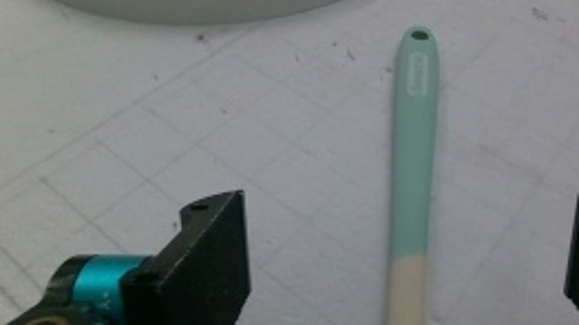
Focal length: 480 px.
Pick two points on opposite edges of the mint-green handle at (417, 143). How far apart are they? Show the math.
Real size ~ 1.3 cm
Edge pixels: (395, 143), (434, 144)
Apparent size = sqrt((434 - 395)**2 + (144 - 143)**2) = 39 px
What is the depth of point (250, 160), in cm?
15.1
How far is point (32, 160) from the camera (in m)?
0.14
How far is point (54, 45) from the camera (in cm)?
17.9
